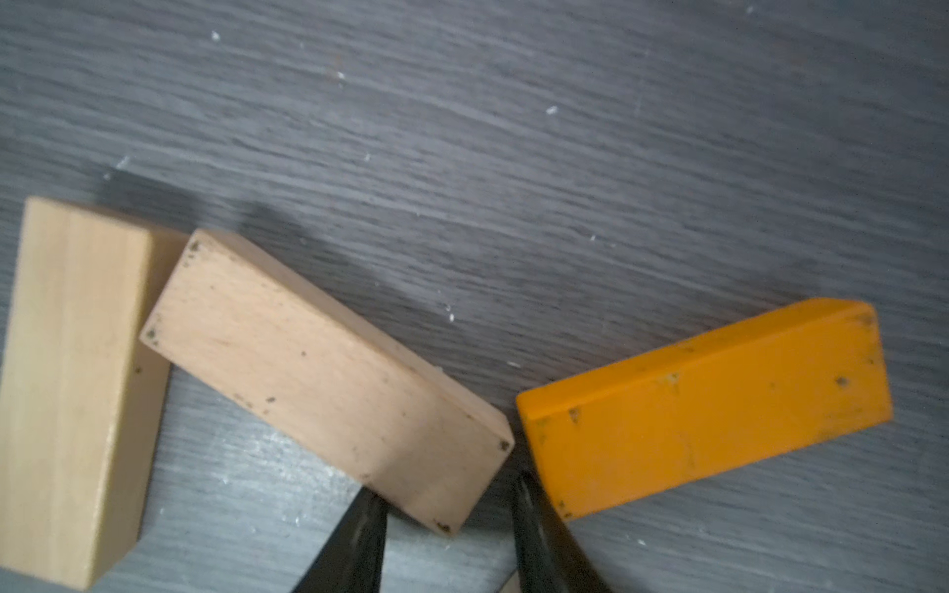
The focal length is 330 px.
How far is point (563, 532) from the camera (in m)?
0.07
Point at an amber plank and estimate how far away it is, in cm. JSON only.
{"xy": [703, 406], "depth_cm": 8.1}
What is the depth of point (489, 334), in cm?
9.2
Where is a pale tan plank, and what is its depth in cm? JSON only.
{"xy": [77, 384], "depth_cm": 7.9}
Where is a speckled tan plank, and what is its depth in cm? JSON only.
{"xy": [329, 379], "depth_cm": 7.8}
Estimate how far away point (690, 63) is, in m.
0.09
